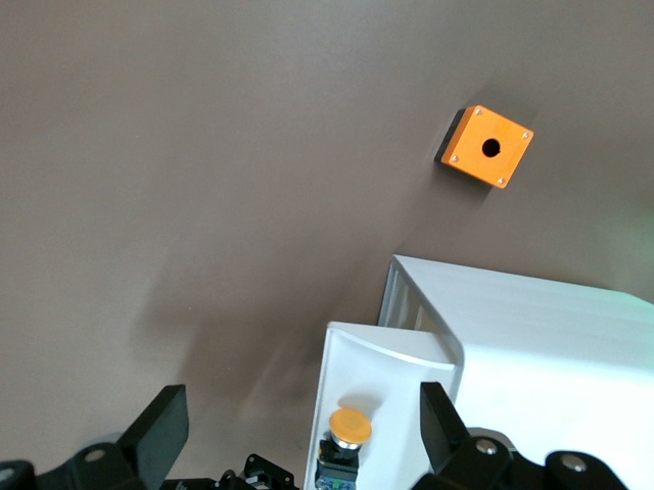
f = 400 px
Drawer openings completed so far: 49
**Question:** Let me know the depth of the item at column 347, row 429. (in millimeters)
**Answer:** 321

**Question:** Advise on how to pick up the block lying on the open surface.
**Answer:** Grip it by two opposite sides.

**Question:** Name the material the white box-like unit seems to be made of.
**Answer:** Smooth plastic, or possibly painted metal.

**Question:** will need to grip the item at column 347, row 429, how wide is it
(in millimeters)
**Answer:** 33

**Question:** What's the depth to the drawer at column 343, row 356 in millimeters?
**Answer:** 325

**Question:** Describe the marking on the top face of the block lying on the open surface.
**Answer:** It has a round black hole or dot in the middle and a small screw-like dot near each corner.

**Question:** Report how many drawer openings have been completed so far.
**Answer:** So far, 49 drawer openings have been completed.

